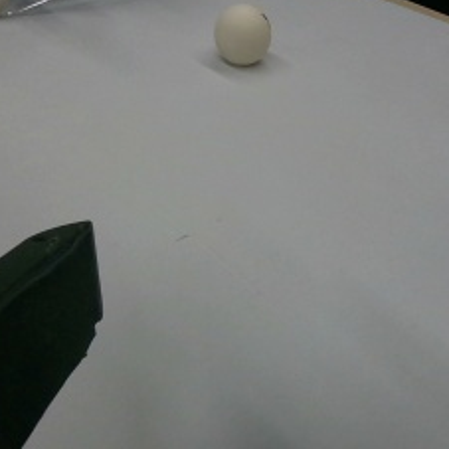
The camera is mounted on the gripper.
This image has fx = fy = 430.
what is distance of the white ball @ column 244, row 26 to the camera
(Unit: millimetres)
286mm
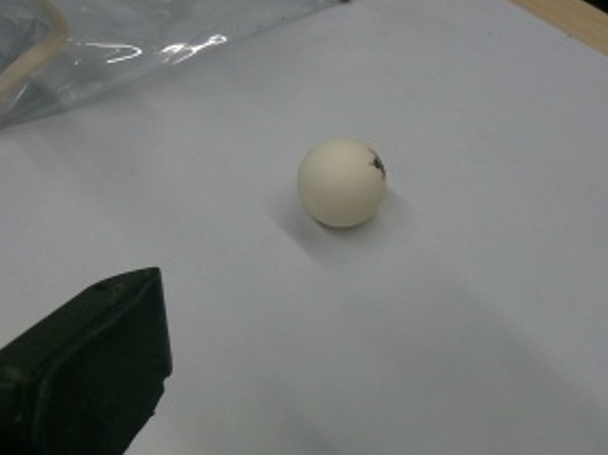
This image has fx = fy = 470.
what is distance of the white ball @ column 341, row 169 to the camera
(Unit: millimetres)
196mm
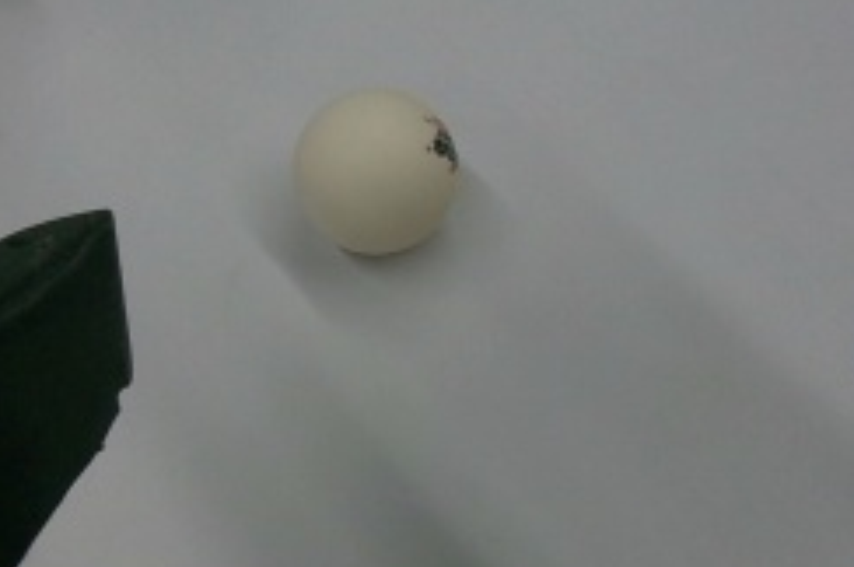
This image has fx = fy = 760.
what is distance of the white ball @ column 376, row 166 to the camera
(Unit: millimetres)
170mm
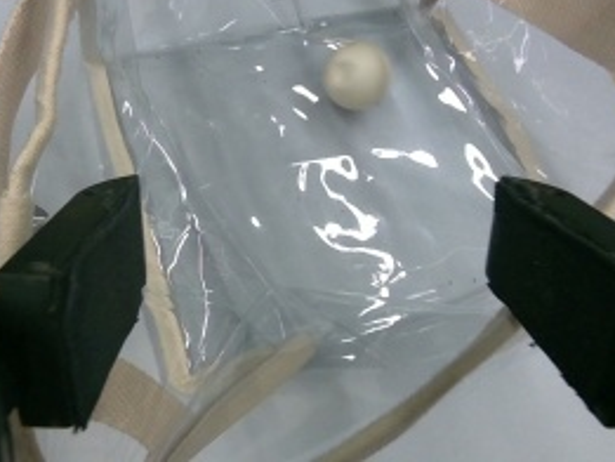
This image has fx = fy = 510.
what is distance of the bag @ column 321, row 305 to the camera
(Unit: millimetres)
273mm
